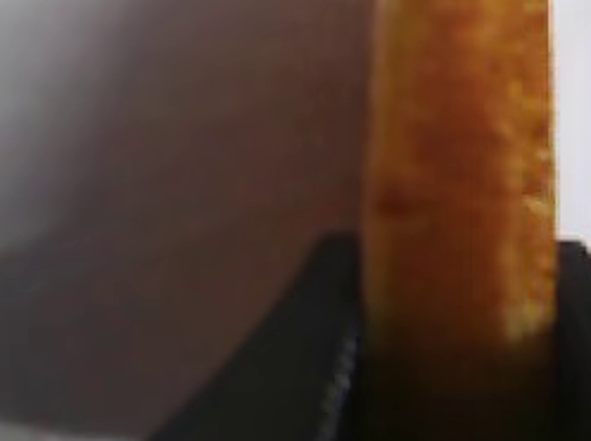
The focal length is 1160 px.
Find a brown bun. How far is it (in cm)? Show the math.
Position in the image: (459, 221)
Opposite edges: (364, 248), (554, 248)
Span in pixels = 554 - 364 = 190 px
Actual span ≈ 1.6 cm
Depth = focal length · actual span / span in pixels = 1160 · 1.6 / 190 = 9.8 cm
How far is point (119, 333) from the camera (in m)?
0.152
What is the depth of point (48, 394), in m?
0.145
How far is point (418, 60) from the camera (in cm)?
10.3
